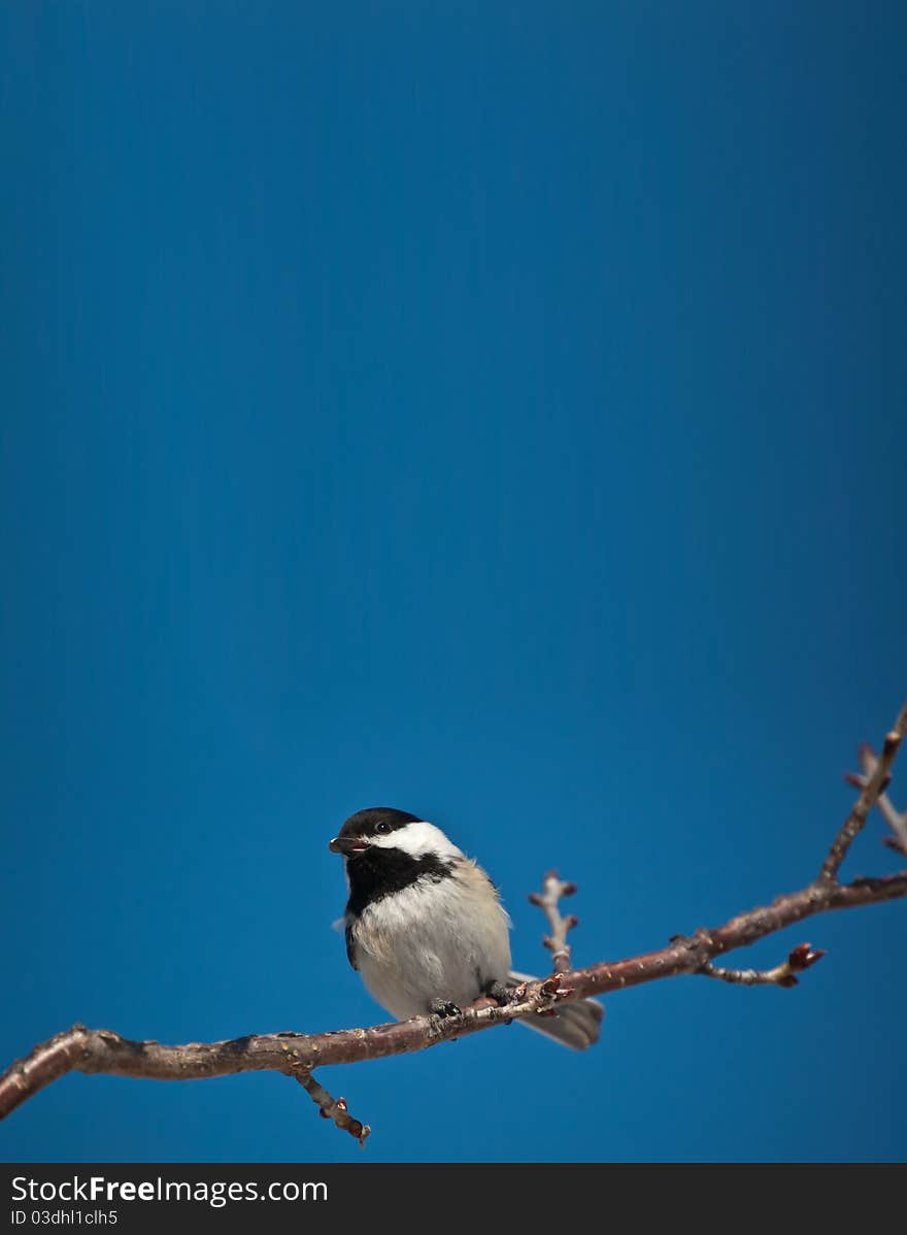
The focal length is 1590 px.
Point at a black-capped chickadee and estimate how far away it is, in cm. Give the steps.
Pixel: (433, 925)
Edges: (339, 831), (574, 1048)
Size in pixels = √((574 − 339)² + (1048 − 831)²) = 320 px
Real size ≈ 12.0 cm
Depth = focal length × real size / size in pixels = 1590 × 12.0 / 320 = 59.6 cm
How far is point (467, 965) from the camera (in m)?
0.589
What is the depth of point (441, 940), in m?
0.584
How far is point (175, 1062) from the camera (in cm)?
41.4
